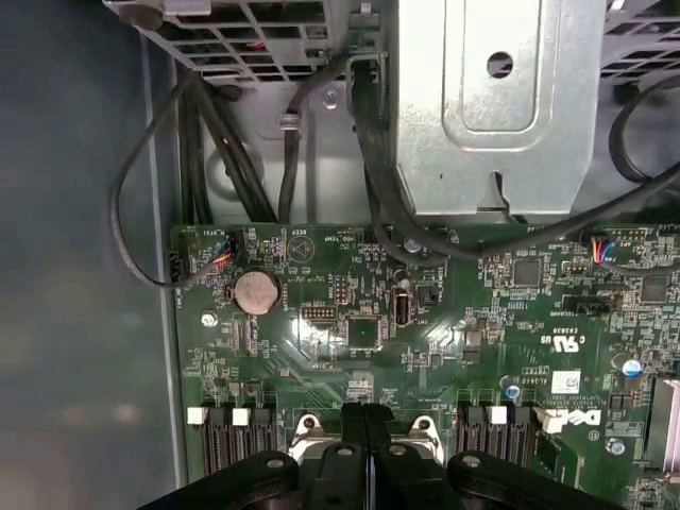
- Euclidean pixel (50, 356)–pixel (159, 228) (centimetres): 7.7
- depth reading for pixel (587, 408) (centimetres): 20.0
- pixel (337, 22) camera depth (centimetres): 11.8
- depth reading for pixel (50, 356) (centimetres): 12.1
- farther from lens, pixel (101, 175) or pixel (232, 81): pixel (232, 81)
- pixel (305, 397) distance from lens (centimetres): 20.4
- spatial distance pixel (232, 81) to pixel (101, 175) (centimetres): 7.1
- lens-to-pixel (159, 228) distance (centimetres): 18.5
